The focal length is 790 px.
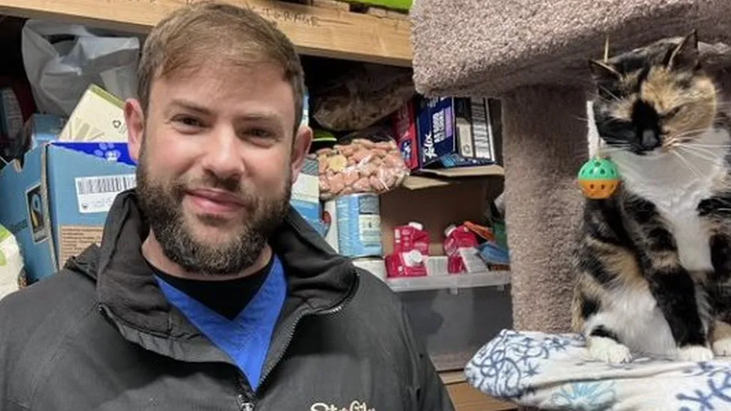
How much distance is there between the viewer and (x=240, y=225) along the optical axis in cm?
86

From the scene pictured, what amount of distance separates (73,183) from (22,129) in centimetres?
34

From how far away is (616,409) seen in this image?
750 mm

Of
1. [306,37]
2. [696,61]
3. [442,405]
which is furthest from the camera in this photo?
[306,37]

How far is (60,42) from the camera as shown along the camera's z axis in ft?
4.70

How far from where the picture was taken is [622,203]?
85cm

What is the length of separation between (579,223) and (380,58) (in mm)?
601

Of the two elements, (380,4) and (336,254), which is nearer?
(336,254)

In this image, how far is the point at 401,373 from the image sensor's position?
955 mm

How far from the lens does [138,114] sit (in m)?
0.90

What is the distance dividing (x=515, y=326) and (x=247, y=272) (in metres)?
0.44

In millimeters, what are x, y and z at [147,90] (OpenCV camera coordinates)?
(-240, -126, 875)

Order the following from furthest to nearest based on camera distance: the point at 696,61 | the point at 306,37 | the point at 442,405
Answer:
the point at 306,37 → the point at 442,405 → the point at 696,61

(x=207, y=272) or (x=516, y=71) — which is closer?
(x=207, y=272)

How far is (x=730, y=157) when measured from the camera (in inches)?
31.5

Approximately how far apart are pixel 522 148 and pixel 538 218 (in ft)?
0.34

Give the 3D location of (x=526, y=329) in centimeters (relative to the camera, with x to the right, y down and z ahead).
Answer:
(23, 17, 112)

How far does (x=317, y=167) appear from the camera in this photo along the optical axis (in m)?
1.60

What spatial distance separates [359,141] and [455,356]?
49 centimetres

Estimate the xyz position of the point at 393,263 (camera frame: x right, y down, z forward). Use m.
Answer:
(0.06, 0.12, 1.65)

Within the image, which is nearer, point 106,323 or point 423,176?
point 106,323

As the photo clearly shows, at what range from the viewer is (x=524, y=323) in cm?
112

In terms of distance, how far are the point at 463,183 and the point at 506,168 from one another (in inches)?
23.6
